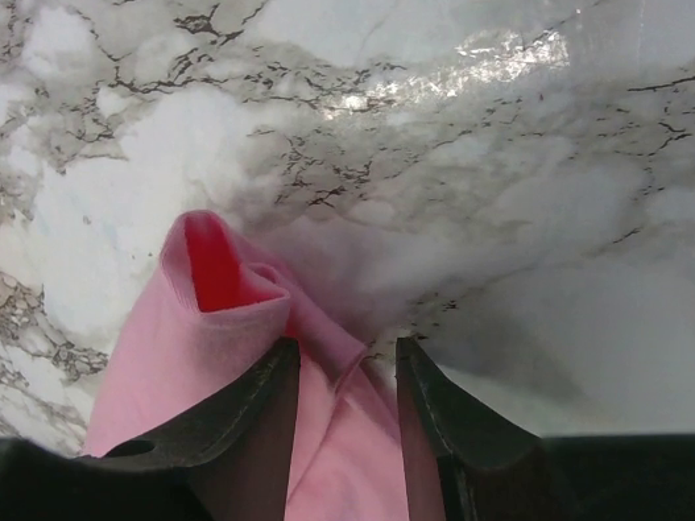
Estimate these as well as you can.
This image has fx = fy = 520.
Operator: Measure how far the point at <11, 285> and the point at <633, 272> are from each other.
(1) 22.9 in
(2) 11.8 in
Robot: (2) 11.8 in
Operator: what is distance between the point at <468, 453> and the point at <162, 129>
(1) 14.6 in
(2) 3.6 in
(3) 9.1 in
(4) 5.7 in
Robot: (4) 5.7 in
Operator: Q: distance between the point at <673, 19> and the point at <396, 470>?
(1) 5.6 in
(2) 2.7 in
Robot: (1) 5.6 in
